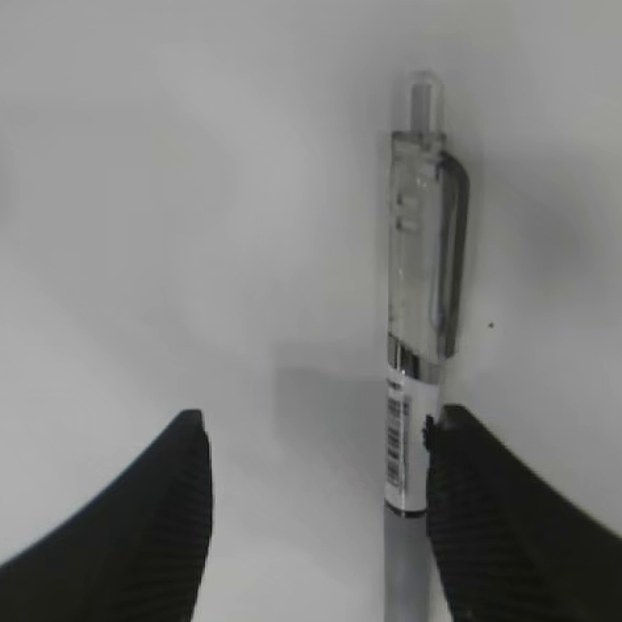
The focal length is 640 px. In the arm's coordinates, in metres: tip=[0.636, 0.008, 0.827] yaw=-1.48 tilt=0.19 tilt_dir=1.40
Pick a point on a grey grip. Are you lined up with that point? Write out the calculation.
Grey grip: at (406, 572)
Going straight down, the gripper lands at: (337, 354)
Offset right in the image ≈ 0.019 m
Offset up in the image ≈ -0.050 m
Image right, in the arm's axes = (cos(yaw), sin(yaw)) = (cos(-1.48), sin(-1.48)) = (0.091, -0.996)
Image up, in the arm's axes = (-sin(yaw), cos(yaw)) = (0.996, 0.091)
Move = offset right × image right + offset up × image up = 0.019 × (0.091, -0.996) + (-0.050) × (0.996, 0.091) = (-0.048, -0.023) m
New position = tip + move = (0.636, 0.008) + (-0.048, -0.023) = (0.588, -0.015) m
Length of the move = √((-0.048)² + (-0.023)²) = 0.053 m
Lined up (within 0.02 m)? 0.053 ≥ 0.02, so no
